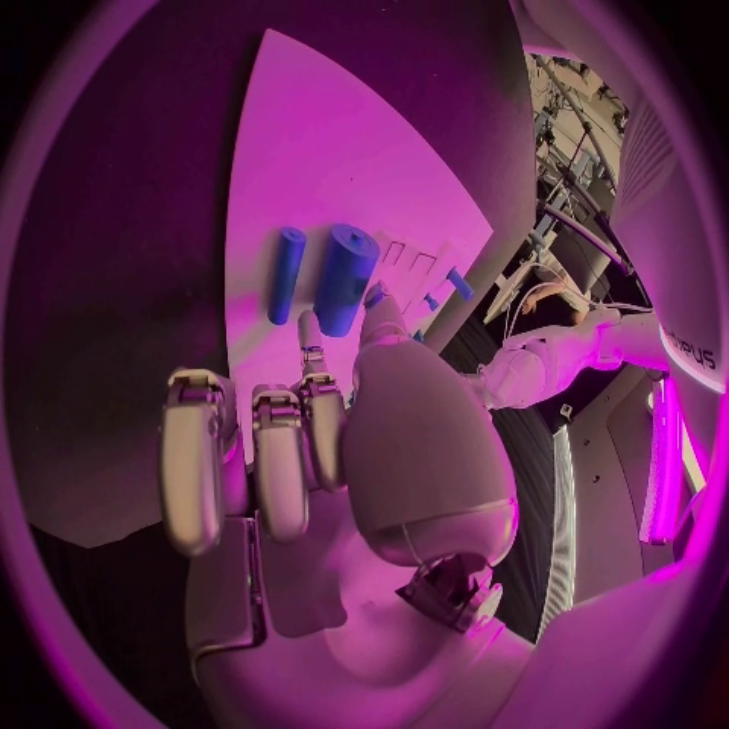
Depth of the point at (217, 179) from the viewer (cm)? A rough figure will do. Leave out the unit.
Answer: 6
Which one is less deep in the scene, the cylinder at pixel (345, 277) or the point at (246, 161)?
Answer: point at (246, 161)
How far is the point at (436, 155) from me, looking through this camera (cm)? A rough figure will do. Leave out the unit.
Answer: 12
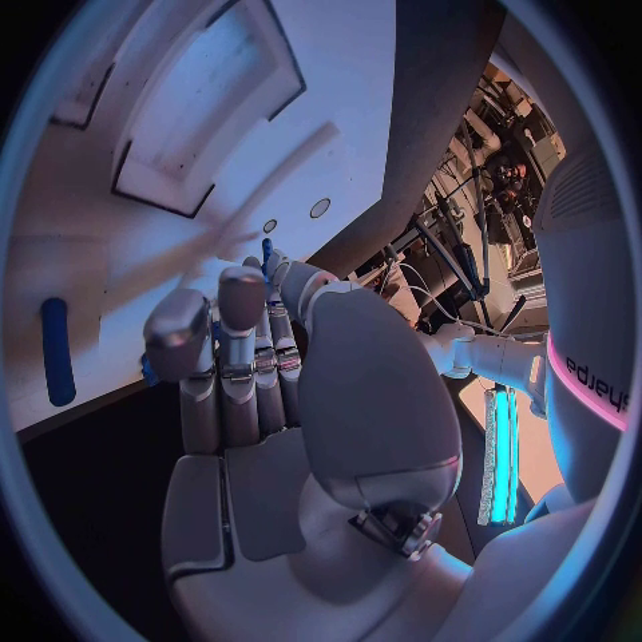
Depth of the point at (356, 226) from the viewer (cm)? A rough figure will do. Leave out the unit.
Answer: 28
Which one is less deep in the scene, the point at (357, 123) or the point at (230, 254)?
Answer: point at (357, 123)
How far is the point at (412, 162) from me, looking through this camera (cm)? A rough figure will do. Leave out the unit.
Answer: 19
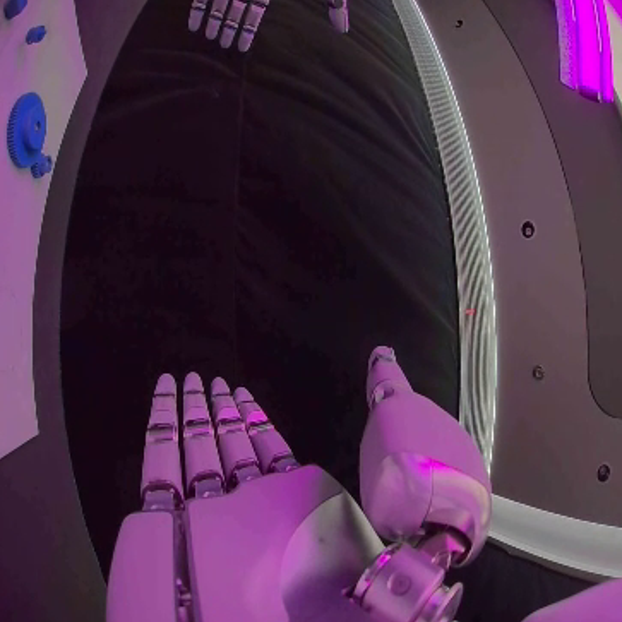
Depth of the point at (273, 136) from the viewer (cm)? A rough figure will do. Leave out the unit.
Answer: 73
Which one is less deep in the scene, the point at (393, 285) or the point at (352, 357)?
Answer: point at (352, 357)
How far is the point at (405, 151) from me, looking through this camera (cm)? A rough figure will do. Leave out the unit.
Answer: 117
